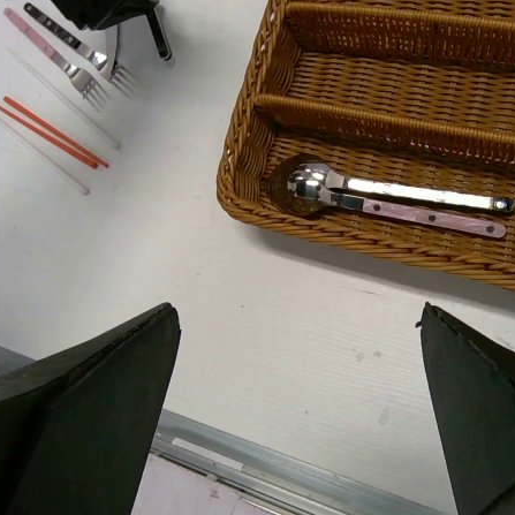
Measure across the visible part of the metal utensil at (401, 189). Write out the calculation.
Physical size ≈ 19.9 cm
Edge pixels: (282, 163), (509, 214)
Size in the image = √((509 - 282)² + (214 - 163)²) = 233 px
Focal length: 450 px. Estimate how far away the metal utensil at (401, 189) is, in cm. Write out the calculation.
Depth = focal length × physical size / size in the image = 450 × 19.9 / 233 = 38.4 cm
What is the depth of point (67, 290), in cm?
48.4
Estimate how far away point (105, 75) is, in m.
0.510
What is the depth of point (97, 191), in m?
0.491
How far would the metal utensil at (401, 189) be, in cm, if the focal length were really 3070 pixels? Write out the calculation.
Depth = focal length × physical size / size in the image = 3070 × 19.9 / 233 = 262.2 cm
